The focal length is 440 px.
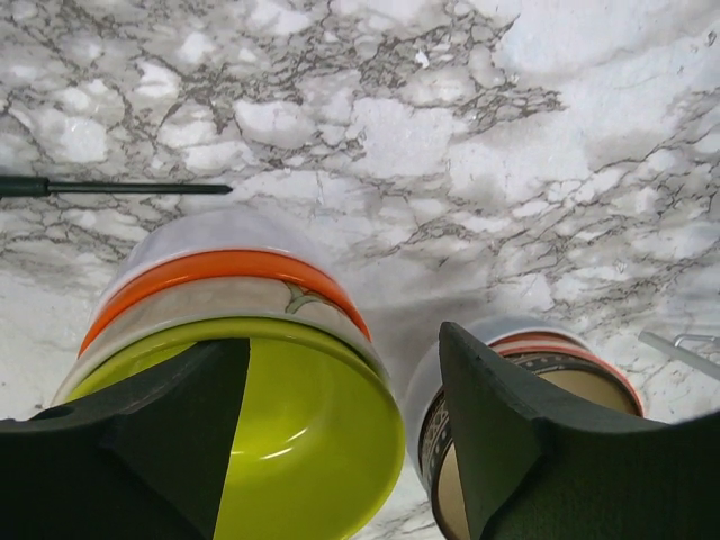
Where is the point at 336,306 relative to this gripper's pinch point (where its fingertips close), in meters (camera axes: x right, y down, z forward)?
(-0.003, -0.008, 0.010)

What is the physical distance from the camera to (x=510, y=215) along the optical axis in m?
0.269

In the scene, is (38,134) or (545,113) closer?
(38,134)

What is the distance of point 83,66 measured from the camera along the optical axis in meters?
0.197

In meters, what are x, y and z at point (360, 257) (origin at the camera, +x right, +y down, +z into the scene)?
(-0.002, -0.011, 0.255)

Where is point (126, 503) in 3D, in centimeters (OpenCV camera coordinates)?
(-3.9, 3.7, 7.1)

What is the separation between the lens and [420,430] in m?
0.221

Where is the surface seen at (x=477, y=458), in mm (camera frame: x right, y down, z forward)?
(26, 41, 98)

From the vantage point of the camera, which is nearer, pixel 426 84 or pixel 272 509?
pixel 272 509

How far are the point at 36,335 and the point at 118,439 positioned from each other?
206 millimetres

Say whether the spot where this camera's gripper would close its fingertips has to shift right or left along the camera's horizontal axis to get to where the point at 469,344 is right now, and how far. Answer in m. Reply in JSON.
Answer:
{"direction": "right", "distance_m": 0.035}

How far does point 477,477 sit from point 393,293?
171 millimetres

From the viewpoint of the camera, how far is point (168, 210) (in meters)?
0.223

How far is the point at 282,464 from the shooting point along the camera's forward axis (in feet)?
0.628

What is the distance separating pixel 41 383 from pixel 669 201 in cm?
39.8

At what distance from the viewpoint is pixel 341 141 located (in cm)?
23.3

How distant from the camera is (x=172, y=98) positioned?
0.209m

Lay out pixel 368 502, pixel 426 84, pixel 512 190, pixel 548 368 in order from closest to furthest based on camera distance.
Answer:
pixel 368 502, pixel 548 368, pixel 426 84, pixel 512 190

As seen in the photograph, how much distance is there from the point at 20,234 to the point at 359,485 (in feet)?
0.648

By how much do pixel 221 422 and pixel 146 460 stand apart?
40 millimetres

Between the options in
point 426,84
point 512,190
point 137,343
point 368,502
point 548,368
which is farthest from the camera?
point 512,190

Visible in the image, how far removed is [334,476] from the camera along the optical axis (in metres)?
0.180

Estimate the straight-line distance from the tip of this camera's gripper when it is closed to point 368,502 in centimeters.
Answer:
7.0

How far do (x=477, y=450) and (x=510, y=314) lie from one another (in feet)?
0.674

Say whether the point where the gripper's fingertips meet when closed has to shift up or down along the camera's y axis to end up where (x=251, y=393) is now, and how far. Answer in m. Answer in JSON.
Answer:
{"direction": "down", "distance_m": 0.030}

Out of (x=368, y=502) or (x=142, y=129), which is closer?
(x=368, y=502)

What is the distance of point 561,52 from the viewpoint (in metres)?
0.245
